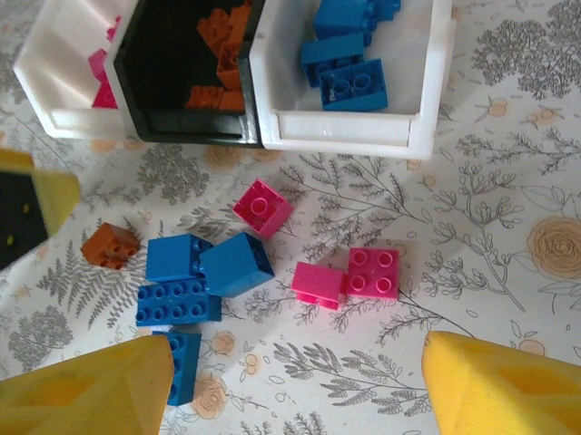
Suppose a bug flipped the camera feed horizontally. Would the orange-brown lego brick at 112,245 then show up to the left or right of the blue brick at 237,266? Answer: Right
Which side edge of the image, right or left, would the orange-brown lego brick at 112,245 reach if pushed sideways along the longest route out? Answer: Right
